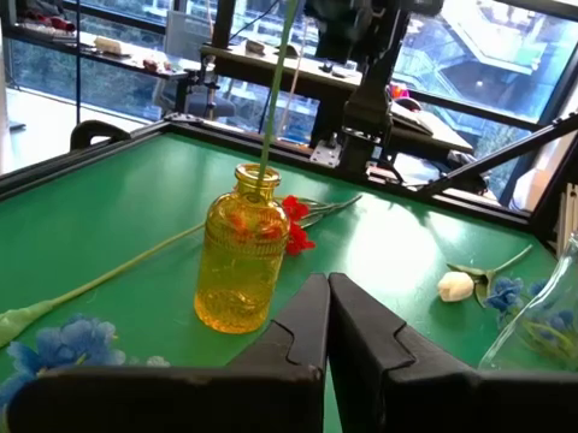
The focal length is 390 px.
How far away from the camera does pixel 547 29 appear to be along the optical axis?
10.309ft

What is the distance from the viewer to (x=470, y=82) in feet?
11.076

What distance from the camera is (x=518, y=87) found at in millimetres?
3331

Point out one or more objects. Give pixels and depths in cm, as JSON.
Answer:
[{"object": "yellow vase", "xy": [245, 260], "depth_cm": 29.9}]

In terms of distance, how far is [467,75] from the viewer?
3.357 metres

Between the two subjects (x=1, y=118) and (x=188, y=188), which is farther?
(x=1, y=118)

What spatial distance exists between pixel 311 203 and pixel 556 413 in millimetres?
546

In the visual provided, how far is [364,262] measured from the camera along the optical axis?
0.493 metres

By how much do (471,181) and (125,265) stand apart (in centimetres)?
72.8

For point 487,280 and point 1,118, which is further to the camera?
point 1,118

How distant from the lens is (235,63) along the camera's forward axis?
3.646 ft

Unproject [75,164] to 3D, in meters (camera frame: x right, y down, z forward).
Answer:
(-0.290, -0.071, 0.529)

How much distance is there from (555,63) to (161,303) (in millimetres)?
3957

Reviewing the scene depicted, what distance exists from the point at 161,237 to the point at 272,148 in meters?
0.419

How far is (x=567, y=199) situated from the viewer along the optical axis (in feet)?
2.285

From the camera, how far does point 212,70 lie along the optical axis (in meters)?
1.157

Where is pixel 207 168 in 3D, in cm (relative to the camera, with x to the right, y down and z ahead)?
(-13.6, -8.0, 65.7)
